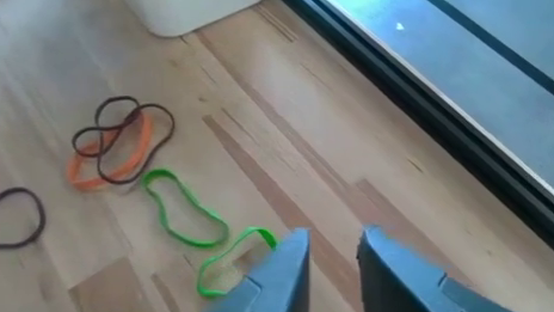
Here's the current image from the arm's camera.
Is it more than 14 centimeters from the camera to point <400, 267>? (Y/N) N.
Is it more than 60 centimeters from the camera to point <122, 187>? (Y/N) N.
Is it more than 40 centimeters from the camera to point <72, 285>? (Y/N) N.
